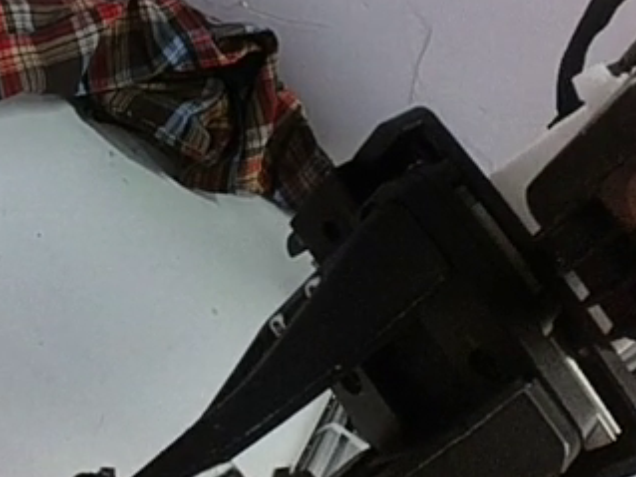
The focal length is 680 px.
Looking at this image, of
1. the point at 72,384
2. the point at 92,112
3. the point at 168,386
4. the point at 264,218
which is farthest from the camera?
the point at 264,218

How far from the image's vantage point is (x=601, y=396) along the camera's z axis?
0.14m

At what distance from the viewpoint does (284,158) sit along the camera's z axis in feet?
2.25

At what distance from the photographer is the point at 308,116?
0.75m

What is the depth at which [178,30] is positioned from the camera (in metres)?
0.59

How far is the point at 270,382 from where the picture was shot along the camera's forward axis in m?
0.12

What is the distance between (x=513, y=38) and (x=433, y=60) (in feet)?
0.28

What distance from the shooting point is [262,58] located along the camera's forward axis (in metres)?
0.63

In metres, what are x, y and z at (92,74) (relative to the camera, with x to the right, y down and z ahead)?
(-0.208, -0.151, 0.592)

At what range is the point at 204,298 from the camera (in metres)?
0.59

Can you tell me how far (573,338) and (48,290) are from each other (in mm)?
449

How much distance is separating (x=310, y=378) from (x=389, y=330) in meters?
0.02

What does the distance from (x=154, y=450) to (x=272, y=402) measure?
397 mm

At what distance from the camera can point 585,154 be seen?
98 mm

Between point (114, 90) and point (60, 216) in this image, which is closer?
point (60, 216)

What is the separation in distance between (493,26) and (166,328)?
412 millimetres

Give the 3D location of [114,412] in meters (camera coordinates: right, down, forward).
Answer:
(-0.147, 0.132, 0.482)

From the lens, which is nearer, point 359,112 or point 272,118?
point 272,118

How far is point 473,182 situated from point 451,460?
0.203ft

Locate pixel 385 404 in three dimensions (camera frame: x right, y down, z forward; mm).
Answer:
(17, 41, 164)

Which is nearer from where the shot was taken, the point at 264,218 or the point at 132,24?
the point at 132,24

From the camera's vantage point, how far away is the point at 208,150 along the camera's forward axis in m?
0.64

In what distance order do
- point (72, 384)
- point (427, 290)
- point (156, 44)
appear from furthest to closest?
point (156, 44) → point (72, 384) → point (427, 290)
